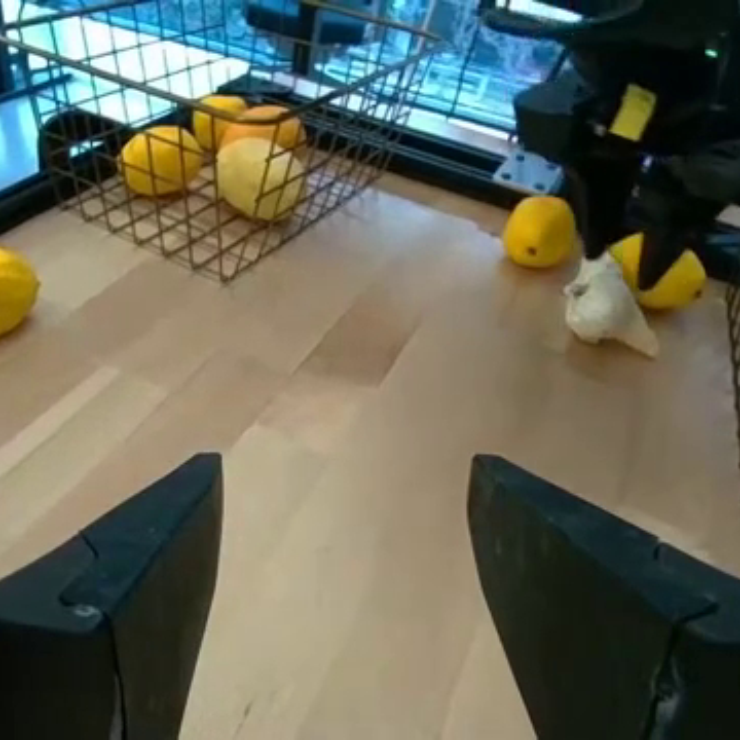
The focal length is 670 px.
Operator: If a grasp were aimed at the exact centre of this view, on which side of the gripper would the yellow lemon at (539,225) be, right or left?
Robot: right
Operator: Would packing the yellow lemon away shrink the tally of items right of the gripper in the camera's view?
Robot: yes
